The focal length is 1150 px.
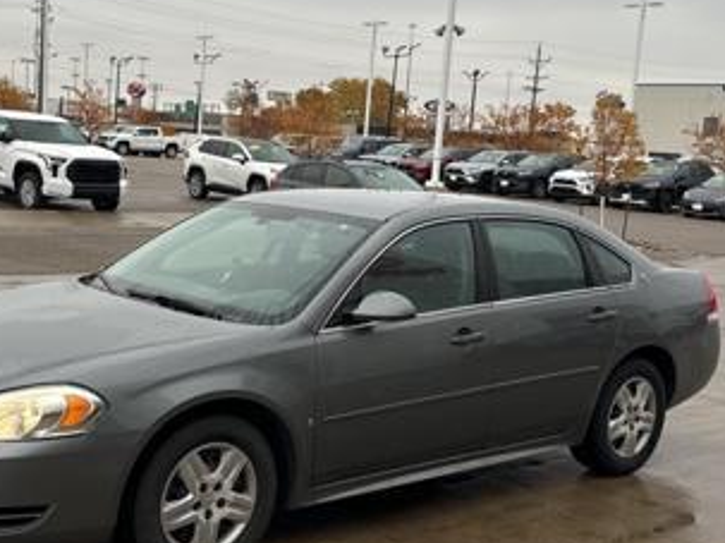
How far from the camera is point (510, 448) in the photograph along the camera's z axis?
572 centimetres

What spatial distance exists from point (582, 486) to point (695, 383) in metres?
1.07

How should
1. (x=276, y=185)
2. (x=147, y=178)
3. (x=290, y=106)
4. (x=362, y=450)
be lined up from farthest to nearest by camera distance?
(x=290, y=106) > (x=147, y=178) > (x=276, y=185) > (x=362, y=450)

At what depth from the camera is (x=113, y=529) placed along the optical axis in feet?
13.9

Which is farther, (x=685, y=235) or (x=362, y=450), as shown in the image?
(x=685, y=235)

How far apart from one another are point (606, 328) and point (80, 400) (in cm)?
304

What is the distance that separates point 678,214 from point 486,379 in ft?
109

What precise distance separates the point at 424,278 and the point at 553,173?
3301 cm

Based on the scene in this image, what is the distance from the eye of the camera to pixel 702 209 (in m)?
35.2

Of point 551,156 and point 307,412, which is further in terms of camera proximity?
point 551,156

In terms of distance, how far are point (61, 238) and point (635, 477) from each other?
12.9m

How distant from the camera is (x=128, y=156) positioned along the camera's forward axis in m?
58.4

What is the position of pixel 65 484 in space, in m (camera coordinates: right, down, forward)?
(-1.07, 0.77, 4.05)

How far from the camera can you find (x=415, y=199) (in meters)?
5.68

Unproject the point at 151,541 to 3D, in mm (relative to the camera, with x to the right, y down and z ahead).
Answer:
(-802, 1030, 4297)

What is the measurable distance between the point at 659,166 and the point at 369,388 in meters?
35.1

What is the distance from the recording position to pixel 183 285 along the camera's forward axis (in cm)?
524

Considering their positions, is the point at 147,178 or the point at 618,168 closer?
the point at 618,168

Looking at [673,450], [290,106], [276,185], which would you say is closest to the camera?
[673,450]

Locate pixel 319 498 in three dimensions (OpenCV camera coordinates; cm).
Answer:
(-19, 97, 488)

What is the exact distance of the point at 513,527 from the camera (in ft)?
18.0

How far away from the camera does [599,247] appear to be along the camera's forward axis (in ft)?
20.8

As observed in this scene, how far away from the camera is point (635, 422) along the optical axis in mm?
6461
